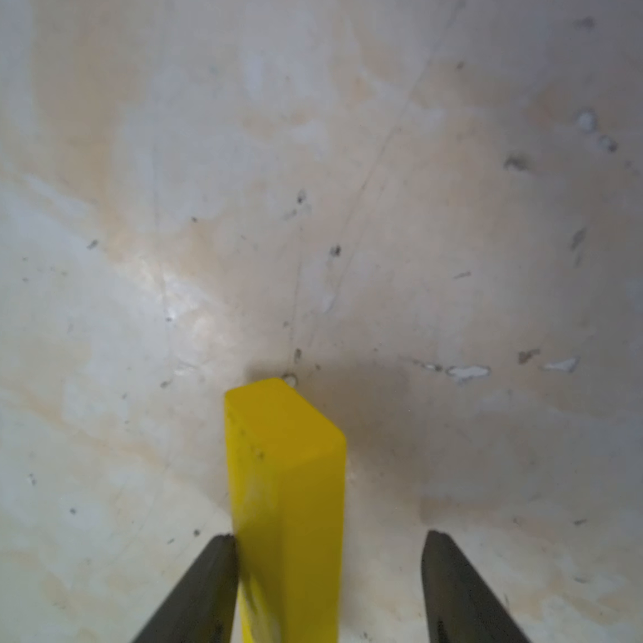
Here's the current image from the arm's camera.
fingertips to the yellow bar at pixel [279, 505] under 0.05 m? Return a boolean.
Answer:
true
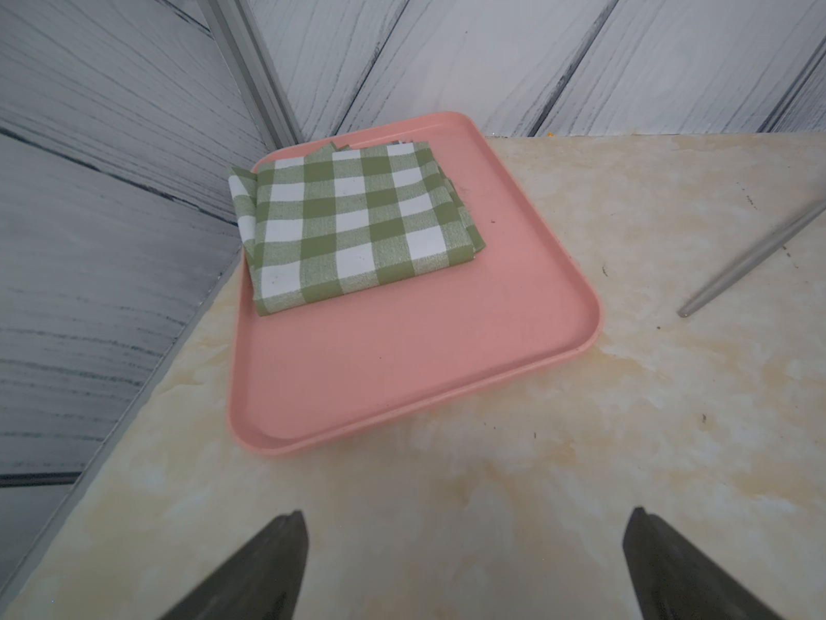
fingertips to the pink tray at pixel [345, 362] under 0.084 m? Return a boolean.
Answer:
false
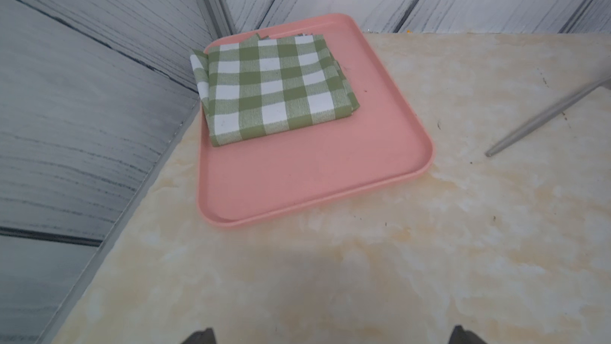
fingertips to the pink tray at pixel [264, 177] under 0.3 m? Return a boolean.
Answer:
true
